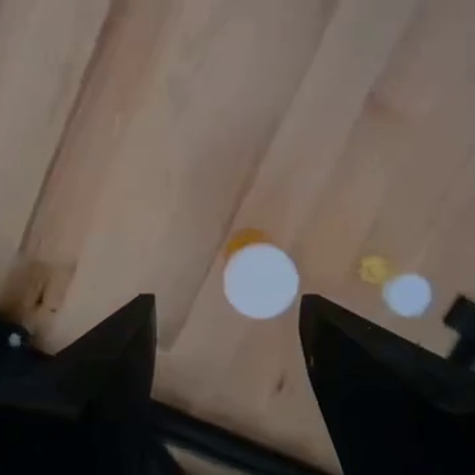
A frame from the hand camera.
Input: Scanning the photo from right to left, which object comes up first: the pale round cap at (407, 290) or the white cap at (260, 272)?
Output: The pale round cap.
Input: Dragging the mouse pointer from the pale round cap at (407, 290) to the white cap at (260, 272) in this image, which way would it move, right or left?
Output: Left.
